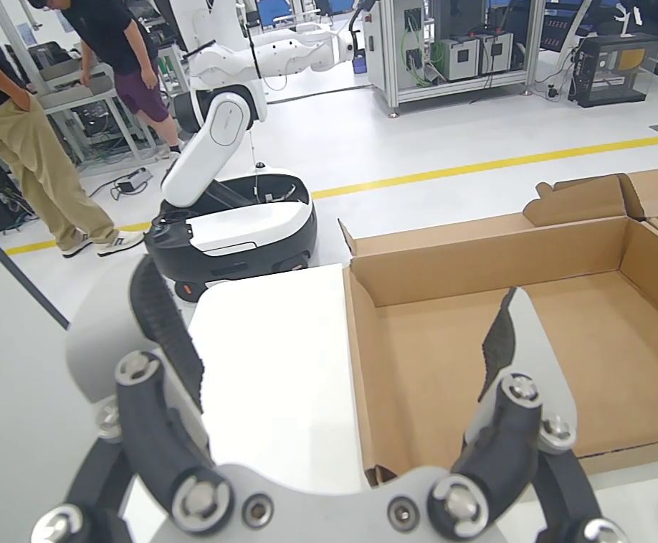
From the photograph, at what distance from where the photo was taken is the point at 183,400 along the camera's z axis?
0.267 feet

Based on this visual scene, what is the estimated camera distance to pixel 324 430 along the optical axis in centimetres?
32.0

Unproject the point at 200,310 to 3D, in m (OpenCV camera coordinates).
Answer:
(-0.174, 0.052, 0.463)

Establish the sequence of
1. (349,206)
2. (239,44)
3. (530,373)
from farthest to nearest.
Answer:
1. (349,206)
2. (239,44)
3. (530,373)

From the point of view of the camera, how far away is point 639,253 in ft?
1.145

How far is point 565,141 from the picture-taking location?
2119mm

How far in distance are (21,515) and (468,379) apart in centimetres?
56.7

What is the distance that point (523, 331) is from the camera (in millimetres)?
96

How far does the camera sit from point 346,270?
0.378 m

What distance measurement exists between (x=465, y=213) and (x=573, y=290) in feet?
4.900

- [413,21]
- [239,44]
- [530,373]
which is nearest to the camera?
[530,373]

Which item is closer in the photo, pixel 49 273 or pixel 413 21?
pixel 49 273

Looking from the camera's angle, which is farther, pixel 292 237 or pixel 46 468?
pixel 292 237

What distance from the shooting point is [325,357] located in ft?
1.259

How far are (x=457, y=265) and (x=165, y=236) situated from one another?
126.9 cm

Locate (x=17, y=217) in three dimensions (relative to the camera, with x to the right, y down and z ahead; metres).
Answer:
(-2.622, -0.452, 2.758)

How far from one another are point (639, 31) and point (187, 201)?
385.3cm

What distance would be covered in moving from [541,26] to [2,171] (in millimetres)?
4573

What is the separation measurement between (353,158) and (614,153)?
5.249ft

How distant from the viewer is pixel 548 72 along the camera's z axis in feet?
9.280

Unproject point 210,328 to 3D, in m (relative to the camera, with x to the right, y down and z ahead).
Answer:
(-0.151, 0.073, 0.436)

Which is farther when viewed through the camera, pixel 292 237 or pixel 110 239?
pixel 110 239

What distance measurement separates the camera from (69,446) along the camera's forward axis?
488mm
